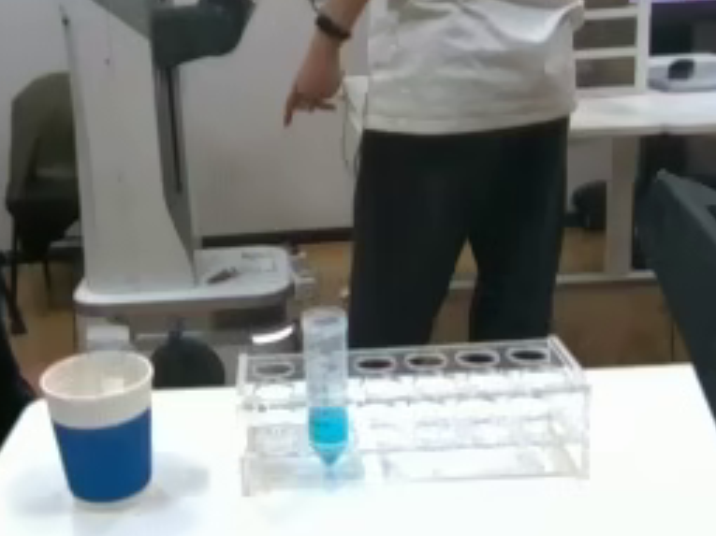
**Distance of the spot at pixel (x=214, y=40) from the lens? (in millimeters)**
2122 millimeters

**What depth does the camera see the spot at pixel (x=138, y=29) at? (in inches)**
82.1 inches

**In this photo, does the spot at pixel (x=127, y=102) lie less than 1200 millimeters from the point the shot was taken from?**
No

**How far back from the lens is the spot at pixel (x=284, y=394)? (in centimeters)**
68.2 centimeters

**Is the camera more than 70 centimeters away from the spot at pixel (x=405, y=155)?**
Yes

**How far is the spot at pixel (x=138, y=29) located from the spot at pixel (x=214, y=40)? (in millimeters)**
182 millimeters

